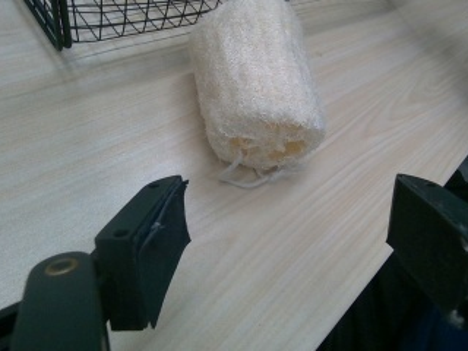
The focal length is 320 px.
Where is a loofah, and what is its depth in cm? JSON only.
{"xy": [258, 81], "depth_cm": 14.4}
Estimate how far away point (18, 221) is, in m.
0.131
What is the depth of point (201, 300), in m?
0.146
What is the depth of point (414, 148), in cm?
26.4
